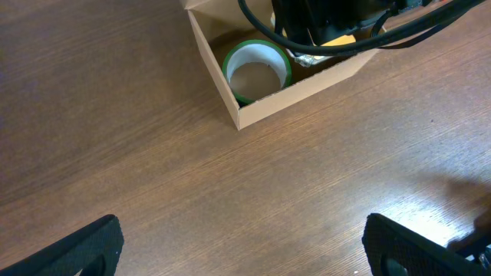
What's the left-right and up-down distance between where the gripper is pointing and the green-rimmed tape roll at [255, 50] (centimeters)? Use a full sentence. Along its own axes, the gripper should go toward the green-rimmed tape roll at [255, 50] by 1.3 centimetres right and 2.9 centimetres up.
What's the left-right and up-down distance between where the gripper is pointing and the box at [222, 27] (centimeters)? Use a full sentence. Along its own axes, the gripper should go toward the box at [222, 27] by 3.2 centimetres left and 6.0 centimetres up.
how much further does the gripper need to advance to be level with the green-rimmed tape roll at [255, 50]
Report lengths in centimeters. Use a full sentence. Looking down the gripper's axis, the fingertips are behind the green-rimmed tape roll at [255, 50] by 29.4 centimetres.
